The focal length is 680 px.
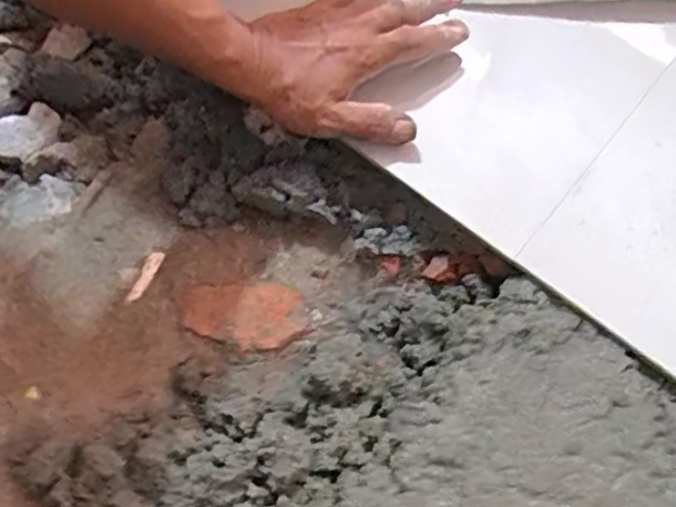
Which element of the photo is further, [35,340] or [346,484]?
[35,340]

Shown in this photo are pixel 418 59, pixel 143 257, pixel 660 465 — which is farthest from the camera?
pixel 143 257

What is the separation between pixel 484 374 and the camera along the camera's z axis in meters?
0.410

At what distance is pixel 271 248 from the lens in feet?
1.636

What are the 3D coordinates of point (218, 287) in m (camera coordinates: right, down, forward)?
(-0.083, 0.026, 0.487)

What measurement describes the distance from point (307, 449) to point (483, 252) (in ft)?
0.577

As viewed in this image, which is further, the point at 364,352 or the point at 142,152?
the point at 142,152

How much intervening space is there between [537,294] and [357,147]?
0.507 ft

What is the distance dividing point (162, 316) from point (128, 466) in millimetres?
106

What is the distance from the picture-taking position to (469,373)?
412mm

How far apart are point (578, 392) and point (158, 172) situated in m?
0.340

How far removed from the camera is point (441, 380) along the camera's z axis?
416mm

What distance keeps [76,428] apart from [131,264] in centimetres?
12.1

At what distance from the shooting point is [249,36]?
439 millimetres

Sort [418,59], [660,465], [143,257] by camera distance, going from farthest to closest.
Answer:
[143,257] → [418,59] → [660,465]

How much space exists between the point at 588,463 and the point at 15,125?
48.3 centimetres

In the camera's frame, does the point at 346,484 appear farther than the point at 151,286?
No

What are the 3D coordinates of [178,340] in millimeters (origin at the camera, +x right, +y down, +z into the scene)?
(-111, 63, 482)

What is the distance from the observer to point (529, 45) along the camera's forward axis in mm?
497

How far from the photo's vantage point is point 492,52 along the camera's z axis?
0.506m

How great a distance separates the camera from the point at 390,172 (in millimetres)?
463

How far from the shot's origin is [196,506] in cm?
43.2

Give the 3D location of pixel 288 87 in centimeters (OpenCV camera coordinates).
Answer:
(-3.0, -10.3, 44.2)
